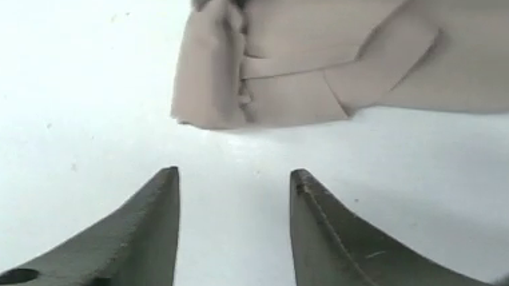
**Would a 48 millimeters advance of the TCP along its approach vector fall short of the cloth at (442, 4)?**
yes

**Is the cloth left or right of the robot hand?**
Right, judging by the image.

